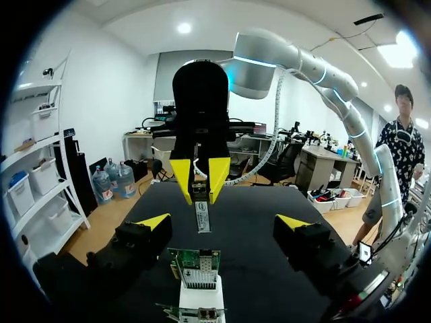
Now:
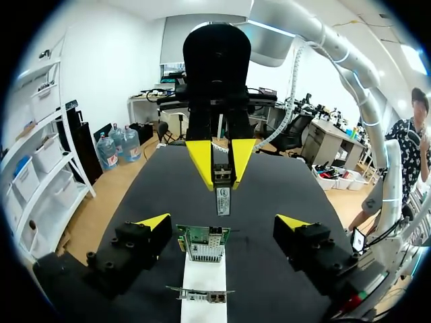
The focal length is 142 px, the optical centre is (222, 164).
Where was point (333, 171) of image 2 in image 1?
[329, 193]
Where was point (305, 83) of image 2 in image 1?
[295, 115]
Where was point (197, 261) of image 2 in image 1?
[192, 288]
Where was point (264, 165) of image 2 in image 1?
[255, 193]
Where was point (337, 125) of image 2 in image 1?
[328, 147]
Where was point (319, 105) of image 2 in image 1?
[308, 132]
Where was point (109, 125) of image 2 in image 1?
[104, 159]
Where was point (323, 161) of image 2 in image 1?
[318, 185]
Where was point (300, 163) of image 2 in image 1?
[292, 189]
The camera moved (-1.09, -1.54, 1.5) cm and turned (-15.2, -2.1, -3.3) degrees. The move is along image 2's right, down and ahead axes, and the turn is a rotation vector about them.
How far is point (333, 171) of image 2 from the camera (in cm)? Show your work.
Match in image 1: (329, 193)
Lens distortion: too large to triangulate
Estimated depth ≈ 154.1 cm
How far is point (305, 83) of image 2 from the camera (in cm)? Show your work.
Match in image 1: (295, 115)
Lens distortion: too large to triangulate
Estimated depth ≈ 218.8 cm
